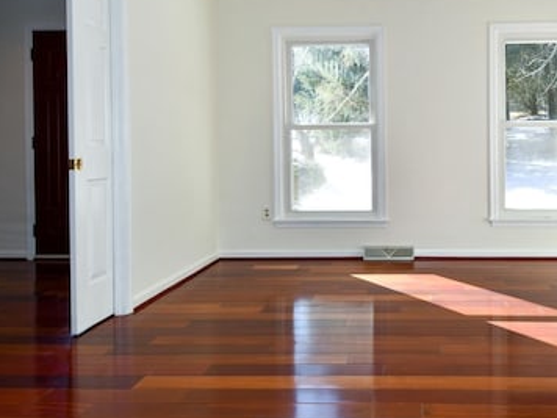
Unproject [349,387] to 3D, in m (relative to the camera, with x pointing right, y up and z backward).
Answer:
(0.32, -0.78, -2.71)

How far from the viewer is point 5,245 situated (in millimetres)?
6282

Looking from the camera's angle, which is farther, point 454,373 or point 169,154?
point 169,154

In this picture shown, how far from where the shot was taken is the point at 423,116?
5.45 metres

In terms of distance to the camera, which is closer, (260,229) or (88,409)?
(88,409)

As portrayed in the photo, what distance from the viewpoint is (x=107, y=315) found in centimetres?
400

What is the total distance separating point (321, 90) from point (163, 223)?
2.04 m

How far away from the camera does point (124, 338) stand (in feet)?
11.8

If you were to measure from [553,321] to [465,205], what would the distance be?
2061mm

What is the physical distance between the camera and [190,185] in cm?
511

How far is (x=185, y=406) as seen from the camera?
8.66 ft

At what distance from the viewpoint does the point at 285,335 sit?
350cm

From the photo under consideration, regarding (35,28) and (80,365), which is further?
(35,28)

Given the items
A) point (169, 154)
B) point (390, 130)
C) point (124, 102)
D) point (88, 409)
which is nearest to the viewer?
point (88, 409)

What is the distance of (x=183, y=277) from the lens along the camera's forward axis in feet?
16.5

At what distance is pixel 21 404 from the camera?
2.75 meters

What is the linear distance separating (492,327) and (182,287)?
238 cm

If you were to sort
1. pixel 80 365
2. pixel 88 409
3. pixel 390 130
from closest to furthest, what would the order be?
pixel 88 409 → pixel 80 365 → pixel 390 130

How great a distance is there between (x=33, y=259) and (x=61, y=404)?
378 cm

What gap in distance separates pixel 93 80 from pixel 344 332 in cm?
209

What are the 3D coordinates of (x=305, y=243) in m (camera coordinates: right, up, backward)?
(0.27, -0.32, -5.80)

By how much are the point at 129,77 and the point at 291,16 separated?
214 cm

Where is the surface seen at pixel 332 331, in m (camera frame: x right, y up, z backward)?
(0.31, -0.69, -3.53)
